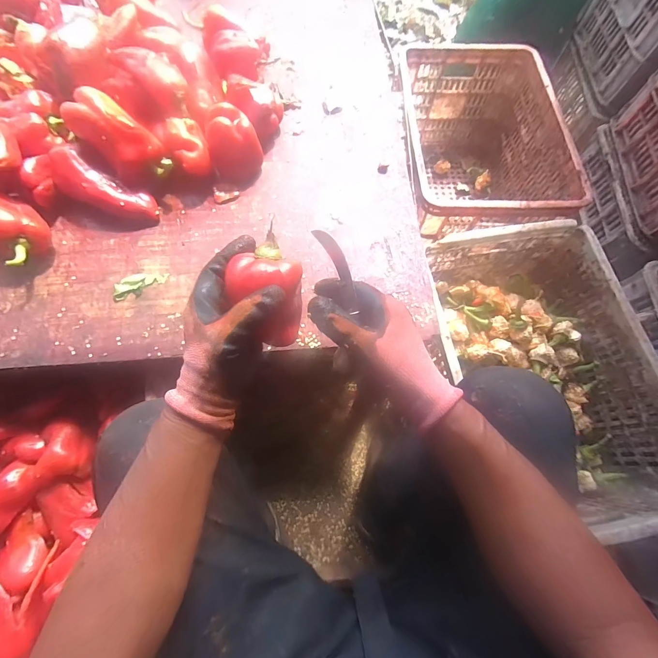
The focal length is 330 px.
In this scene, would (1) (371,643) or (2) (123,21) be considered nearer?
(1) (371,643)

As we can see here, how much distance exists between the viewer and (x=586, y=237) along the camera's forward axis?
0.644 meters

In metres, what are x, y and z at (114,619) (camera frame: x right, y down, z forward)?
(-0.152, 0.206, 0.235)

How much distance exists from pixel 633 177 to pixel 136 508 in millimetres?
988

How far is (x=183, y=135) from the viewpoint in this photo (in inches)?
20.18

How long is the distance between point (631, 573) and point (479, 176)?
99.8cm

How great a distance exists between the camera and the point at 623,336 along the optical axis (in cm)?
59.3

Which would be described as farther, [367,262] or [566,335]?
[566,335]

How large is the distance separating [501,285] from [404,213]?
1.174 ft

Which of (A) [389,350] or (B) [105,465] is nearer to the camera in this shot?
(A) [389,350]

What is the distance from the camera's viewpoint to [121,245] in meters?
0.519

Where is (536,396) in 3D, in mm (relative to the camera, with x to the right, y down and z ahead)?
(205, 67, 327)

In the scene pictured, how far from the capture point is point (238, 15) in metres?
0.732

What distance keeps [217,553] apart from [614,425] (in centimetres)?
73.3

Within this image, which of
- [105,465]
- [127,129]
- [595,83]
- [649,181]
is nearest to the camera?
[105,465]

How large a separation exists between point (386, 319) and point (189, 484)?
8.75 inches

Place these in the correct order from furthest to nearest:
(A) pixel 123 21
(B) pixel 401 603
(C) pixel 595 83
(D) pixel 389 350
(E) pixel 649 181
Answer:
(C) pixel 595 83, (E) pixel 649 181, (A) pixel 123 21, (B) pixel 401 603, (D) pixel 389 350

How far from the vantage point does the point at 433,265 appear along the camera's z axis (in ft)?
2.325

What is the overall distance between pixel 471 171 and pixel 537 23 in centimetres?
36.6

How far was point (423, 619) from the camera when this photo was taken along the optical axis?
13.51 inches

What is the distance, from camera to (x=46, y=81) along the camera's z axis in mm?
539

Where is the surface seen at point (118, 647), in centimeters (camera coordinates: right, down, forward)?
(-14.7, 22.2, 23.0)

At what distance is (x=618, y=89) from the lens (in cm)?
73.5
